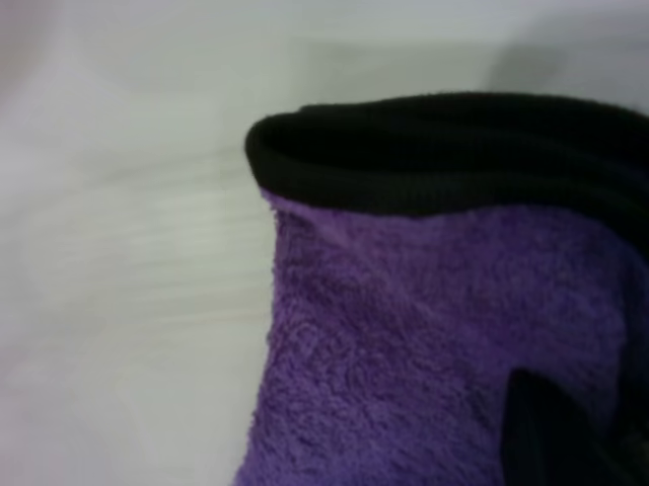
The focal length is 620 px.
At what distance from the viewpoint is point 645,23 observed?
0.122m

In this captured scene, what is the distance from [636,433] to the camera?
0.359 feet

